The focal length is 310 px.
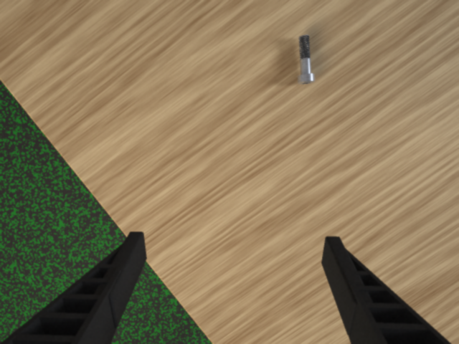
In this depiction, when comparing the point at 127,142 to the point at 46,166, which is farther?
the point at 46,166

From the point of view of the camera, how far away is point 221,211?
243 millimetres

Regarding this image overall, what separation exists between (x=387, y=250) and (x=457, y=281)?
6.6 cm

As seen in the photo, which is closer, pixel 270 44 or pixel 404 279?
pixel 270 44

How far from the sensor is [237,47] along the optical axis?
228 millimetres

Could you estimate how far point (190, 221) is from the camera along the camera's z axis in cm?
24.4

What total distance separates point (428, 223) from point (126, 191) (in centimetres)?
24.2

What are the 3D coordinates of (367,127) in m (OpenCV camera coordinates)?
(0.106, -0.034, 0.237)

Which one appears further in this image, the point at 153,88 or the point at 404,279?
the point at 404,279

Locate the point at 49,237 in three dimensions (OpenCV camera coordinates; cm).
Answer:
(-63.2, 22.7, 107.8)

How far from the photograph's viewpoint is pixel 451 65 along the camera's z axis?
23.2 cm

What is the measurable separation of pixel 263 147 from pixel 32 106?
0.176m

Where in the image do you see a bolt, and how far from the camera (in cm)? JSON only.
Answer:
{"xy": [304, 61], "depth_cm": 22.0}

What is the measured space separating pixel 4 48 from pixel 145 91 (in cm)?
10.7

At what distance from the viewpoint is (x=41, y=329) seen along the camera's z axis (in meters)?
0.097

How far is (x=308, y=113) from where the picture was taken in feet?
0.770

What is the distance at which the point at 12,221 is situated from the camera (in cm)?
106.9

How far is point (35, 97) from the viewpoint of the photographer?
22.9 centimetres
